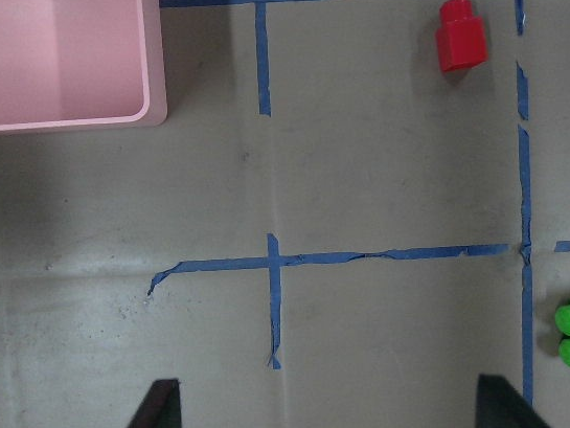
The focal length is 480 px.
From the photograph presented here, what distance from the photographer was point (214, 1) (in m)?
0.431

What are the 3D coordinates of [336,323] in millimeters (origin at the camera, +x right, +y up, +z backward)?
(48, -104, -457)

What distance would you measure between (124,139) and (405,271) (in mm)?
286

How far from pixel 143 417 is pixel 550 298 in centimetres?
44.5

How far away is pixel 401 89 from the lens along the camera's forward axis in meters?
0.441

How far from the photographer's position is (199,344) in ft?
1.496

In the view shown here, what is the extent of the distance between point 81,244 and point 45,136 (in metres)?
0.102

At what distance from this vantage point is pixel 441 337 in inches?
18.10

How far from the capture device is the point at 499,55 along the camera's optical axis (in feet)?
1.443

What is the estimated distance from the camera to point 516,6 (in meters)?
0.436

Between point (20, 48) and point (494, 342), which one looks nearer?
point (20, 48)

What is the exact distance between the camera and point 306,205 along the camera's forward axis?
448 millimetres

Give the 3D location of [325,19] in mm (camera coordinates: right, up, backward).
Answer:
(37, 176, -434)

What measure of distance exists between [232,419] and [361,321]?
6.04 inches

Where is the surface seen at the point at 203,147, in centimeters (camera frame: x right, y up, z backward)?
(-7.4, 6.1, -44.2)

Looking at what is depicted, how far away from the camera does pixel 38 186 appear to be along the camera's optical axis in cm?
44.2

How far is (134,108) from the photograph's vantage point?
436 mm

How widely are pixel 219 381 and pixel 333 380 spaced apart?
0.108m

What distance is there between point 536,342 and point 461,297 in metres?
0.087
